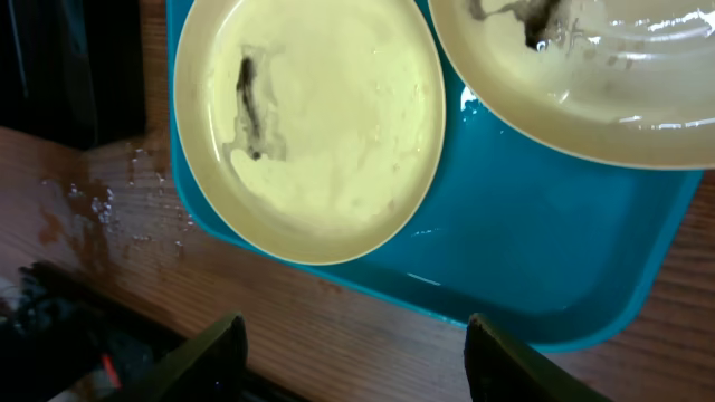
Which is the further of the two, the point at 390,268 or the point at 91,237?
the point at 91,237

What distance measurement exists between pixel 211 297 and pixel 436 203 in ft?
0.708

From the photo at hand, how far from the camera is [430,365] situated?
23.5 centimetres

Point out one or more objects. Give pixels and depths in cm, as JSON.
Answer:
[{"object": "tray", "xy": [536, 257], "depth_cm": 19.2}]

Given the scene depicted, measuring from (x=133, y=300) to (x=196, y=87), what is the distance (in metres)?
0.241

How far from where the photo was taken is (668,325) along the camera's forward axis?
0.174 m

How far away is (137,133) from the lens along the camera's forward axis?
0.298 m

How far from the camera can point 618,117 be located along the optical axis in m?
0.161

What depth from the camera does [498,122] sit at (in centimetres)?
18.6

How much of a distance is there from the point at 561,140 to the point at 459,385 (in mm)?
163

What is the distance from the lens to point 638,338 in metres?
0.181

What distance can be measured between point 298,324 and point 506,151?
193mm

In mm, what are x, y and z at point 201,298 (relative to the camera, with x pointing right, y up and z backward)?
(-135, -88, -319)

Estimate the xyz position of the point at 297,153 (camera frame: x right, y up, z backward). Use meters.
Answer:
(-0.037, 0.030, -0.240)

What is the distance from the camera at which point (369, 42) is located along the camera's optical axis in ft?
0.665

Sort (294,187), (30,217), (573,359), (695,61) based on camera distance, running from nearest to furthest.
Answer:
1. (695,61)
2. (573,359)
3. (294,187)
4. (30,217)

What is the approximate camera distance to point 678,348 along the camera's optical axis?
0.174 metres

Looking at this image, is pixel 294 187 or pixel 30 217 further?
pixel 30 217
